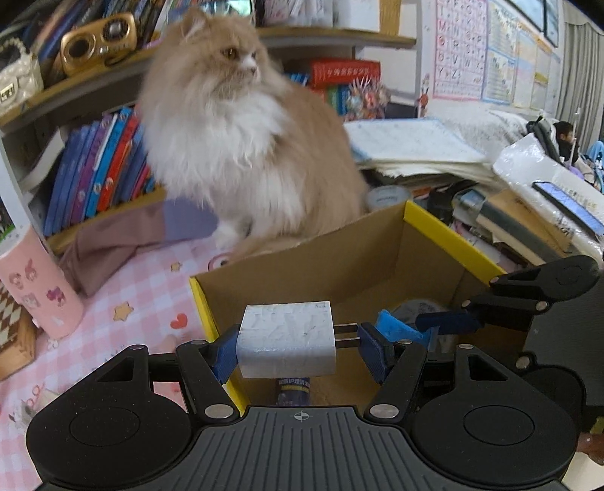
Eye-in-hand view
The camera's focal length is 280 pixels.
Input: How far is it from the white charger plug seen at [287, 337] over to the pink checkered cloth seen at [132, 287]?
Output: roughly 34.7 centimetres
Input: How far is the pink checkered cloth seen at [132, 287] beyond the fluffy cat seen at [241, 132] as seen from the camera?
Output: About 8.5 centimetres.
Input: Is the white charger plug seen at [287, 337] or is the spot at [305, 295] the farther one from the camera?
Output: The spot at [305, 295] is the more distant one.
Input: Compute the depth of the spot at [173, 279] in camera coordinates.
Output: It's 38.2 centimetres away.
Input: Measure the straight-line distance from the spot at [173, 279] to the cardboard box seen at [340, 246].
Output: Just about 25.3 centimetres.
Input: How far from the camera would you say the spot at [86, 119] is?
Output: 38.0 centimetres or so.
